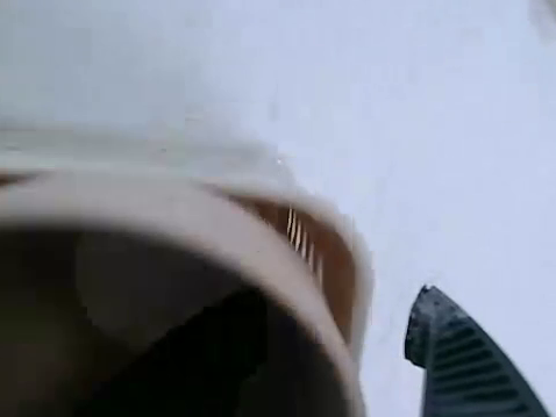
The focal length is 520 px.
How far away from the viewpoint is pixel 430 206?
0.251m

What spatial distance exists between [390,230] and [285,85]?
84mm

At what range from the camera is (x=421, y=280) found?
10.05 inches

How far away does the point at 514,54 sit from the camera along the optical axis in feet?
0.804

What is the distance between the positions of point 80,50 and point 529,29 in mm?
203

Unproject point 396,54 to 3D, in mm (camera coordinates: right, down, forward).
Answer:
(54, -71, 243)

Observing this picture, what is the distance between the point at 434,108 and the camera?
0.810 ft

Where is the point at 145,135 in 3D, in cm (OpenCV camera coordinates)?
(-6.0, -3.3, 24.3)

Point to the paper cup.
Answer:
(140,221)

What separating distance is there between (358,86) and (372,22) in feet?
0.093

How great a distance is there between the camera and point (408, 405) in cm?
26.2

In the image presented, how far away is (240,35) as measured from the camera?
0.239 m

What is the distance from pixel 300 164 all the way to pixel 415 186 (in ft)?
0.185

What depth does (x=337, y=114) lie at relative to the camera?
0.245 m

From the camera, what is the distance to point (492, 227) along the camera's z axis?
0.255 m
